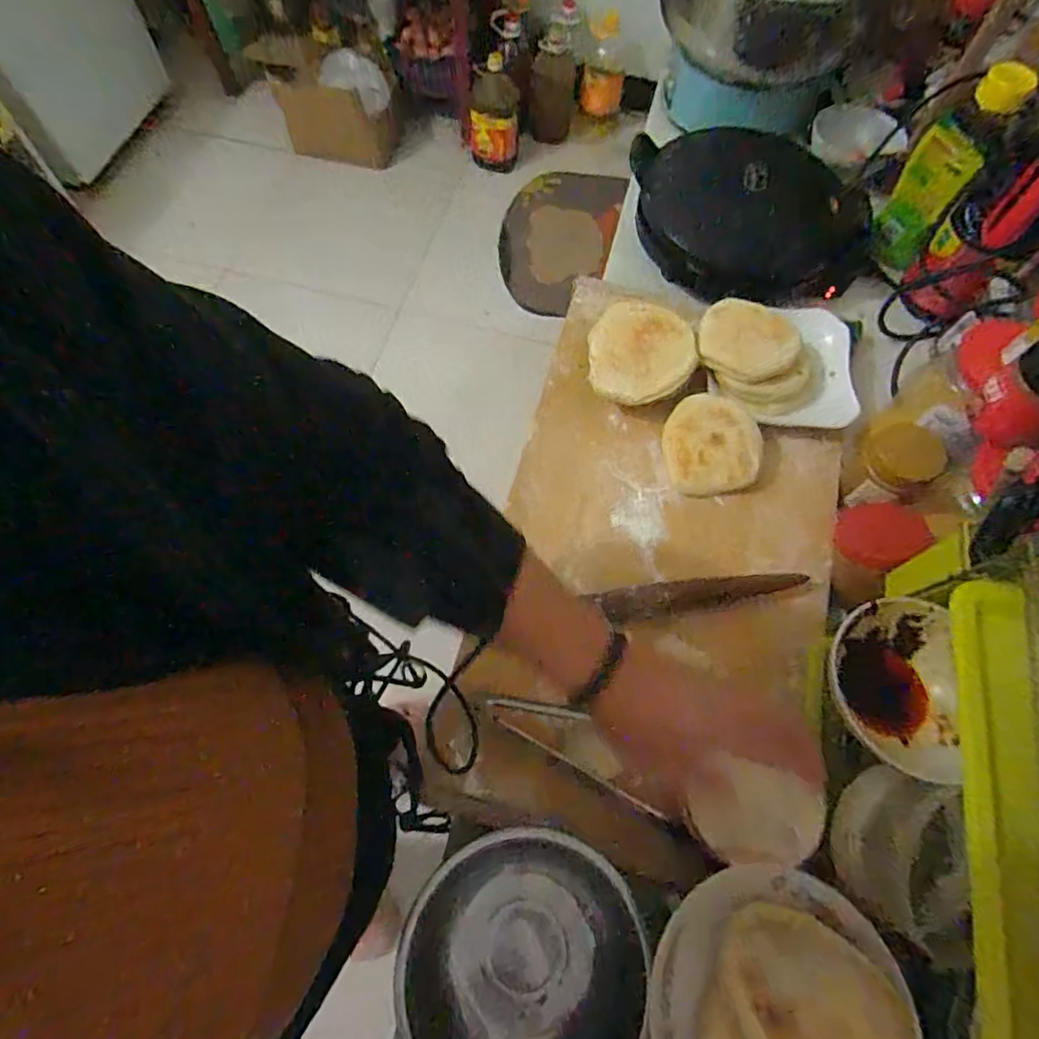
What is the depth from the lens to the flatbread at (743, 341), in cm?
68.9
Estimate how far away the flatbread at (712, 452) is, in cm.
65.5
